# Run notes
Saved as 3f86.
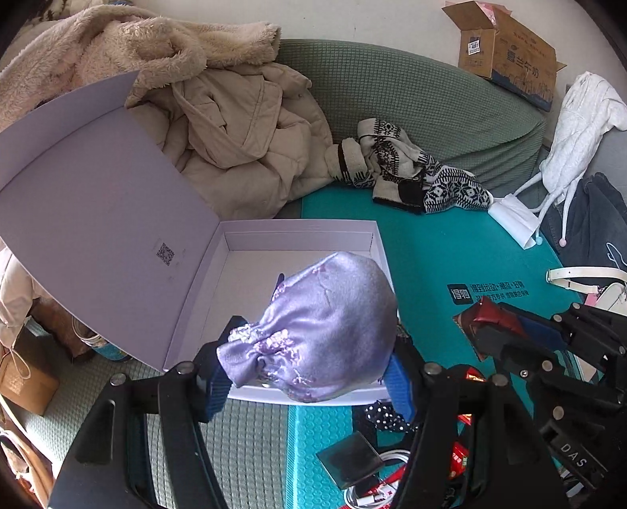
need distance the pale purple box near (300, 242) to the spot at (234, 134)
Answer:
About 243 millimetres.
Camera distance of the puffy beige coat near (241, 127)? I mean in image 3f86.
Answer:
About 424 millimetres.
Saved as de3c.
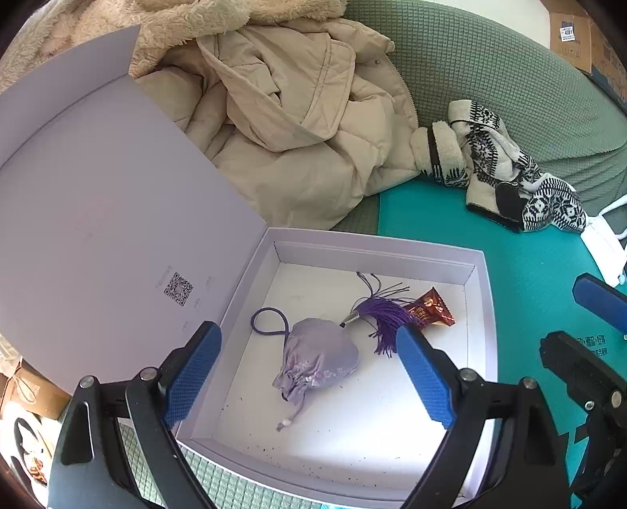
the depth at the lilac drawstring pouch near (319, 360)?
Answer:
About 207 millimetres.
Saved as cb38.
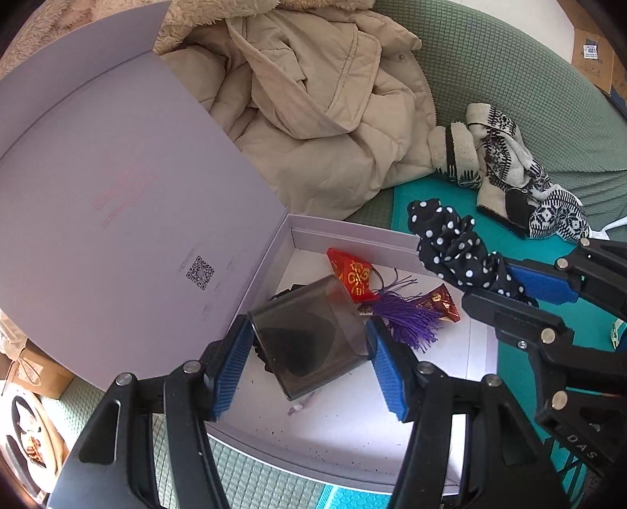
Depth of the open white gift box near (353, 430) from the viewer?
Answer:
About 200 millimetres.
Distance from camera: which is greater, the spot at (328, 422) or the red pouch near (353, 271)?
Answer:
The red pouch near (353, 271).
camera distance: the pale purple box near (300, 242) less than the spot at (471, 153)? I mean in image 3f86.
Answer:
Yes.
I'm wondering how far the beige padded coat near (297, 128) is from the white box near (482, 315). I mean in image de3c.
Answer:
About 288 millimetres.
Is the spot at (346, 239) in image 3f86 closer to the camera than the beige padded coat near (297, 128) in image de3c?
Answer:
No.
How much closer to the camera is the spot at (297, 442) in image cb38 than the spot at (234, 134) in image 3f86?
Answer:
210 millimetres.
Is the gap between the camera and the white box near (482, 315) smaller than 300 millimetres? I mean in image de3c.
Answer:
Yes.
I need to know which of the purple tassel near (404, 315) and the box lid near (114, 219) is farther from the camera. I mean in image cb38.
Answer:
The purple tassel.
